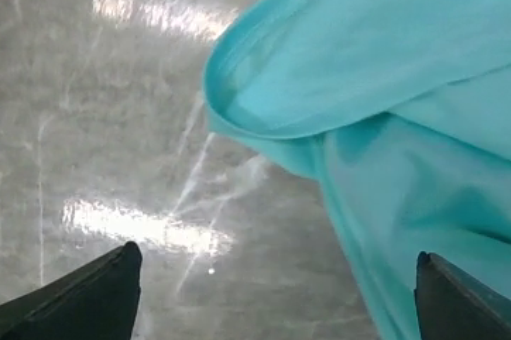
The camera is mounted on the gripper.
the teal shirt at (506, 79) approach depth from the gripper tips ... 106 mm
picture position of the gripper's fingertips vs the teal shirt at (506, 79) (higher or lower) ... lower
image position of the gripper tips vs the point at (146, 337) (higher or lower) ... higher
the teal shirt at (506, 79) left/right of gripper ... right
